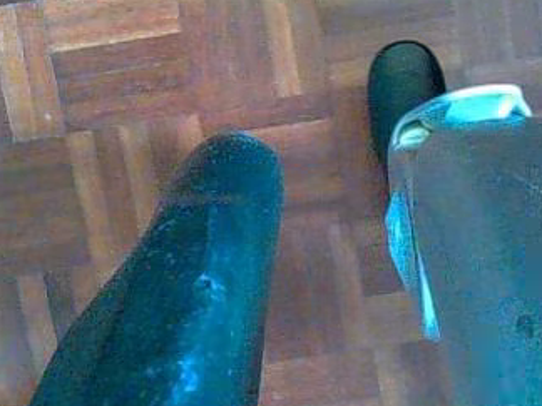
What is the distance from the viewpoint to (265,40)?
1.997 feet

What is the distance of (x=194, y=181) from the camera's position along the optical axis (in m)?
0.080

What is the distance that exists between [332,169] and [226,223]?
554 millimetres

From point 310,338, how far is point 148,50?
1.010 ft

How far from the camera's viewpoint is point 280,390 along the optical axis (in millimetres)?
670

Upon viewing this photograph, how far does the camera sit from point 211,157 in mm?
89

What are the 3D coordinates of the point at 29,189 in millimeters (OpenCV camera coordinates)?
(-223, -14, 666)

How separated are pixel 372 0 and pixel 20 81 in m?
0.331

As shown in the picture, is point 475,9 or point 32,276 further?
point 32,276

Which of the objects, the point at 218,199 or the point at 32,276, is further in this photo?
the point at 32,276

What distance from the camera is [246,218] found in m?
0.072

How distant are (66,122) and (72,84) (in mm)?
36

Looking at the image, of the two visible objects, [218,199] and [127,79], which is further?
[127,79]

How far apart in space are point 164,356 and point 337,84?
563 millimetres

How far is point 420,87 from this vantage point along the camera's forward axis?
0.579 meters

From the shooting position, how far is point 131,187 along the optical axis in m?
0.651

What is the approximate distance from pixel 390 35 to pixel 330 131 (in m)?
0.103

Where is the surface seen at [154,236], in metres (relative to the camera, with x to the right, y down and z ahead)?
(-0.012, 0.003, 0.076)

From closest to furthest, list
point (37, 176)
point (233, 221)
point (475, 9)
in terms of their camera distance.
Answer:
point (233, 221) < point (475, 9) < point (37, 176)

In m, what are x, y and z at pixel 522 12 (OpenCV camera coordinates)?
(0.226, -0.171, 0.572)

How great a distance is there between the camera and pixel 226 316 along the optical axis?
2.57 inches

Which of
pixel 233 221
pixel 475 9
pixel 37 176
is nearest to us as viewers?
pixel 233 221

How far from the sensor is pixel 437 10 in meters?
0.581
